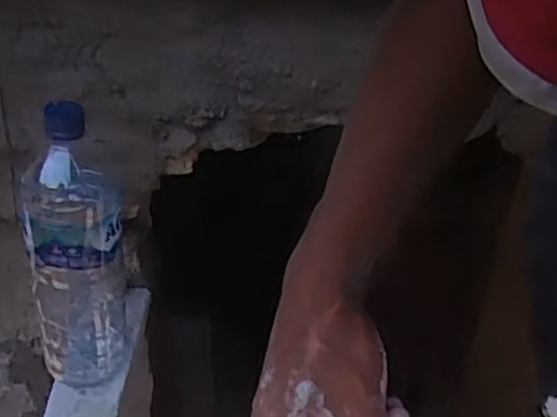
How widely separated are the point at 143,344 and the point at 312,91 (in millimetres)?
390

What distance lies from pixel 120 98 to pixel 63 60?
66mm

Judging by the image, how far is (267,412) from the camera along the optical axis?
35.1 centimetres

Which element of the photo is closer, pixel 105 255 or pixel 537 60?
pixel 537 60

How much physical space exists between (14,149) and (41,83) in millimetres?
105

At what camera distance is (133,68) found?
2.173 ft

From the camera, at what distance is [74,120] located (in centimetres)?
54.0

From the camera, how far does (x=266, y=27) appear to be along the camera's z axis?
0.616 meters

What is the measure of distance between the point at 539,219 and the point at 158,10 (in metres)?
0.425

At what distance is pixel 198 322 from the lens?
159.2 cm

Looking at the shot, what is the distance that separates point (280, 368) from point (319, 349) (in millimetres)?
23

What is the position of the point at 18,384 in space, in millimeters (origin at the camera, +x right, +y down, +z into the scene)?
(-389, 263, 999)

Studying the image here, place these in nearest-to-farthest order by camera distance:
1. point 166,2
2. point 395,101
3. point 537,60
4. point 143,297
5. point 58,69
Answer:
point 537,60 < point 395,101 < point 166,2 < point 58,69 < point 143,297

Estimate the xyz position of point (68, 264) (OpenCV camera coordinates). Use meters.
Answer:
(-0.185, 0.049, 0.587)

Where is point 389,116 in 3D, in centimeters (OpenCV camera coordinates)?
(7.0, -5.8, 42.1)

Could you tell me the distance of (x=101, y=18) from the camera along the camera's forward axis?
0.611 m

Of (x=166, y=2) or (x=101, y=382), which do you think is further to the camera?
(x=101, y=382)

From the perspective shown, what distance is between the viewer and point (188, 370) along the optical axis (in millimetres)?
1588

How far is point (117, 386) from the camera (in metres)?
0.717

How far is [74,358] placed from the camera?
71.4 centimetres

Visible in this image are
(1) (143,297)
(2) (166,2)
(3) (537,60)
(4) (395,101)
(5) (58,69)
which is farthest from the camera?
(1) (143,297)

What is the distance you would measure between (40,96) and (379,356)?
0.481 metres
